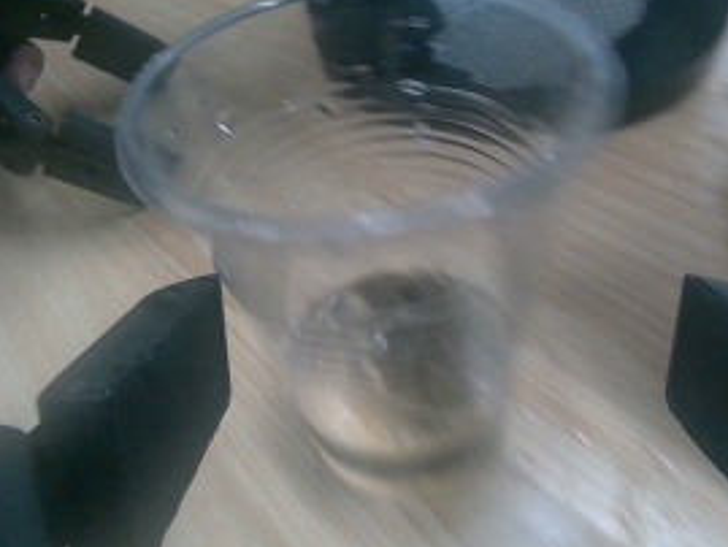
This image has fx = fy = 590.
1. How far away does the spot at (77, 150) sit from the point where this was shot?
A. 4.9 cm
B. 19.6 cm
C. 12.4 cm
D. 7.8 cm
B.
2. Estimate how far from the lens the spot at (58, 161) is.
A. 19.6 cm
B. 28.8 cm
A.
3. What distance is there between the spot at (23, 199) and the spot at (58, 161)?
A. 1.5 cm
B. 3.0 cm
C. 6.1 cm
C.
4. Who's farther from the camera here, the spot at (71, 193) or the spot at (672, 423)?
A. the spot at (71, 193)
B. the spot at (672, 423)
A.
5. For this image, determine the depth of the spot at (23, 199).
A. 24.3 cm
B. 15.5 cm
A.
